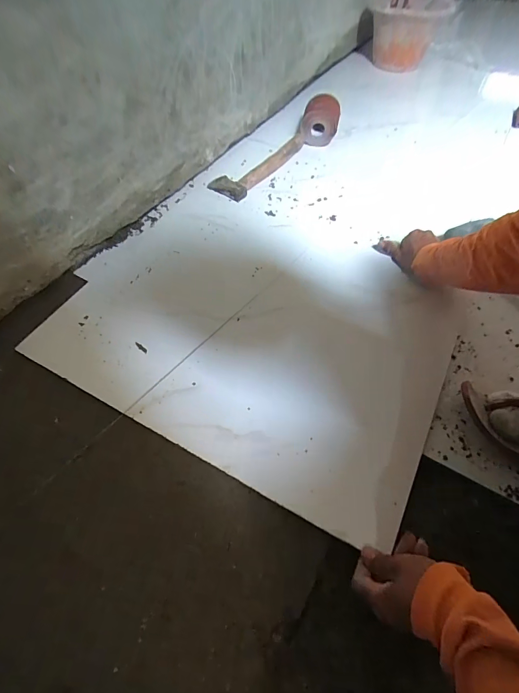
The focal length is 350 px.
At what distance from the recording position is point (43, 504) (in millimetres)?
434

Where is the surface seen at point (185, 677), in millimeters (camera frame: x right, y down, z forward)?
(-73, 325, 348)

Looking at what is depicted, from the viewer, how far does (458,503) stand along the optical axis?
440mm

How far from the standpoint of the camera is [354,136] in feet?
3.151

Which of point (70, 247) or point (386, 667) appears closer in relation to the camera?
point (386, 667)

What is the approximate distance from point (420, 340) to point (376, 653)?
1.349ft

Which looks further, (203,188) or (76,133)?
(203,188)

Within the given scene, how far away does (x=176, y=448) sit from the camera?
46.7 cm

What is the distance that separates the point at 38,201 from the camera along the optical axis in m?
0.558

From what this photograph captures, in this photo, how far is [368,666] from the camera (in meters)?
0.365

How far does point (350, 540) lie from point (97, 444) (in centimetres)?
33.8

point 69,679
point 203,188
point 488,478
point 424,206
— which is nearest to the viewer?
point 69,679

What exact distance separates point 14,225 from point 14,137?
122 mm

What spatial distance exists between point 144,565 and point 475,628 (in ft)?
1.054

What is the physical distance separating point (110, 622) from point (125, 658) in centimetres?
3.5

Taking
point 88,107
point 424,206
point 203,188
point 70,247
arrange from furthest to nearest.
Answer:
point 424,206, point 203,188, point 70,247, point 88,107

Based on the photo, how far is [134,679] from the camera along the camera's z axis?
347 mm

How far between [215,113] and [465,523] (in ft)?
3.047

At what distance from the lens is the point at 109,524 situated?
42.1cm

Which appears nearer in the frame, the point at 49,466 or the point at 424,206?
the point at 49,466

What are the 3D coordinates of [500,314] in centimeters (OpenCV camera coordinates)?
(41.1, -5.5, 60.6)

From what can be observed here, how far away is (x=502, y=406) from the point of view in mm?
454

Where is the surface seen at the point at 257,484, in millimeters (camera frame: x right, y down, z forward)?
(-2, 169, 436)
